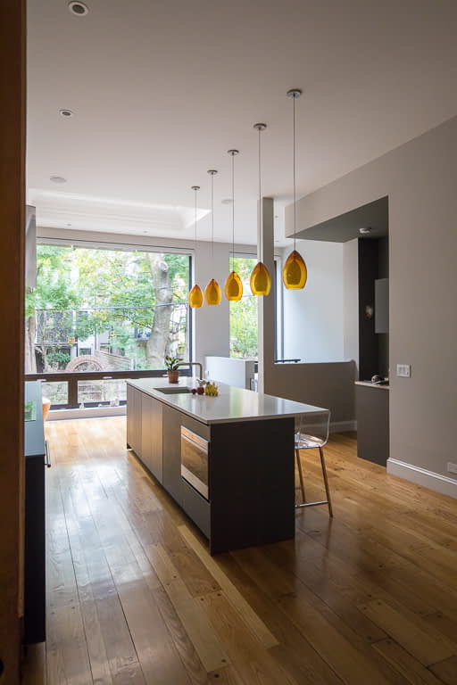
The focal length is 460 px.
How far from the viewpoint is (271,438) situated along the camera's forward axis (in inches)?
110

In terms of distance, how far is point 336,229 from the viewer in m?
5.51

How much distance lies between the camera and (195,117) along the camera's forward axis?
3.59 m

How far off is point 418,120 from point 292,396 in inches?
130

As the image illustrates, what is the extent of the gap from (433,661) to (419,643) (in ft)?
0.35

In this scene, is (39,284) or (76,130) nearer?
(76,130)

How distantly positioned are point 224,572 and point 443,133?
3.57 meters

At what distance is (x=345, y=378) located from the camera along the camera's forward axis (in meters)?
6.09

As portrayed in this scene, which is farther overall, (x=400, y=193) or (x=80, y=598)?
(x=400, y=193)

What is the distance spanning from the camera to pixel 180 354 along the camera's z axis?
8.12 m

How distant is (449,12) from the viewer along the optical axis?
242cm

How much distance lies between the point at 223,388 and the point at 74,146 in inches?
102

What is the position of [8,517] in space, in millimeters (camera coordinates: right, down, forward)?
(-503, 401, 1049)

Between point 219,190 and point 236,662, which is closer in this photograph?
point 236,662

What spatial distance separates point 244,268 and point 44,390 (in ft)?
13.6

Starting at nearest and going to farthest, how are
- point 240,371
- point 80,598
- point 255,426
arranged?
point 80,598, point 255,426, point 240,371

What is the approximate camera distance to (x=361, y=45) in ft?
8.87

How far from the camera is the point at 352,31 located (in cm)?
257

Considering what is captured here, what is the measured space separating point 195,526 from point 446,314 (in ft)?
8.27

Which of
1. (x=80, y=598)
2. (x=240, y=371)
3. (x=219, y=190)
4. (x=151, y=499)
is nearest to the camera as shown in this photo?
(x=80, y=598)

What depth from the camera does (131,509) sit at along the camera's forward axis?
3.37 metres

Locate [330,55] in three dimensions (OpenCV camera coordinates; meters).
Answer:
(0.62, -1.75, 2.80)

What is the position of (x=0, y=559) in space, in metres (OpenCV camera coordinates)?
(-0.52, 0.49, 1.04)
